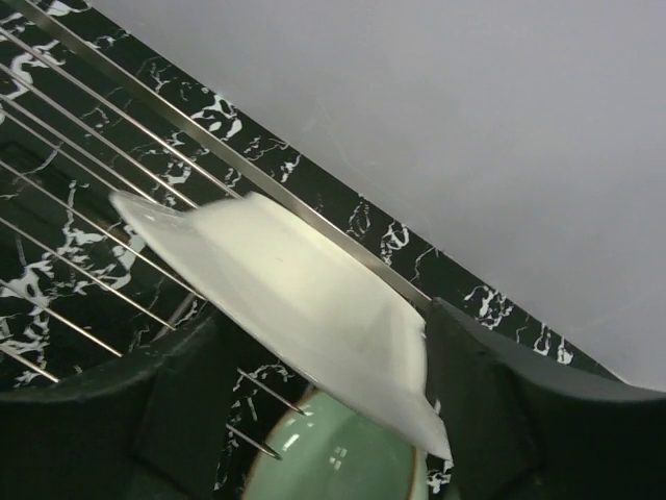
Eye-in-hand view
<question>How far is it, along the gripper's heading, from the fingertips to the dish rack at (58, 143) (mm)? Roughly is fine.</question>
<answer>About 186 millimetres</answer>
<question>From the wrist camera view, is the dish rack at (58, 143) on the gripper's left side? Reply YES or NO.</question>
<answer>YES</answer>
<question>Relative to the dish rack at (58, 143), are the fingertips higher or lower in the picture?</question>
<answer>Lower</answer>
